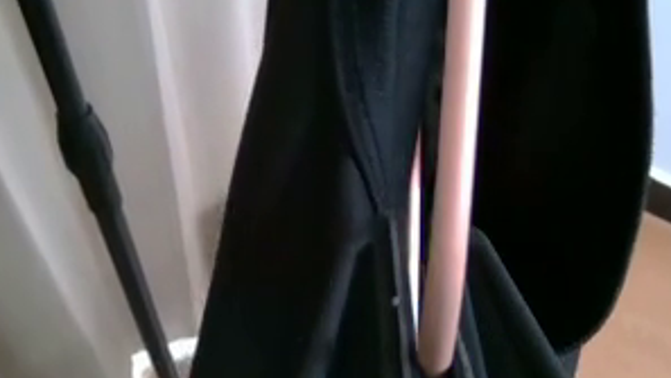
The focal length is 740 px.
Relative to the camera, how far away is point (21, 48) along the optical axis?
701 millimetres

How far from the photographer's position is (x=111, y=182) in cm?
54.6

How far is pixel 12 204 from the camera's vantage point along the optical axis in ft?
2.566

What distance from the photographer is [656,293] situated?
144.8 cm

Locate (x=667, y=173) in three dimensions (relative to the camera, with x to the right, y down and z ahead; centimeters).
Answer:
(69.8, -3.3, 152.3)

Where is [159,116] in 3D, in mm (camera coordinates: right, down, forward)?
(-218, -88, 937)

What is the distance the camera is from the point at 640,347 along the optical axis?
1.361m

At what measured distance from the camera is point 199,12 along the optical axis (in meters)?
0.898

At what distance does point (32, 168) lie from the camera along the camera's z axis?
0.780m

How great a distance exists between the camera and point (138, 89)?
884mm

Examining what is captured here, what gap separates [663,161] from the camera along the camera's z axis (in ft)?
4.971
